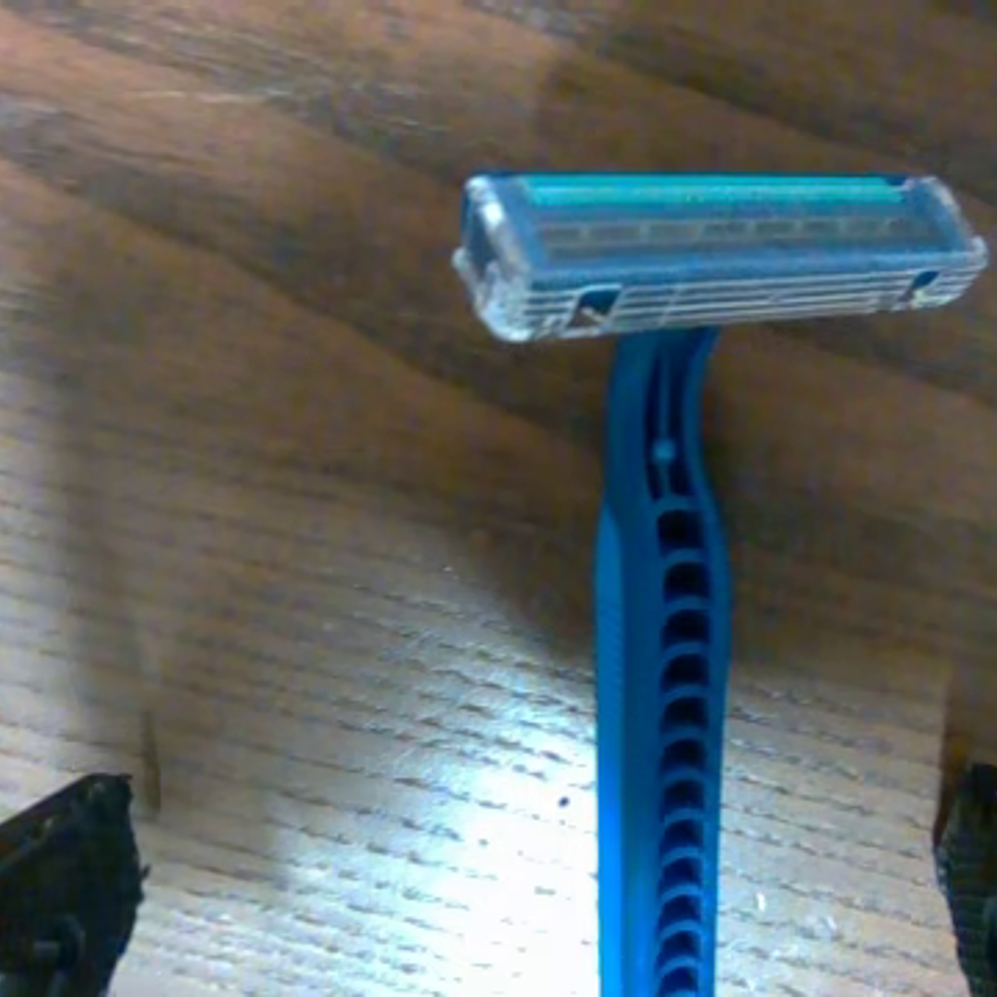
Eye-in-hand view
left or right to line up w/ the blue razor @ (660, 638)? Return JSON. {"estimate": "right"}
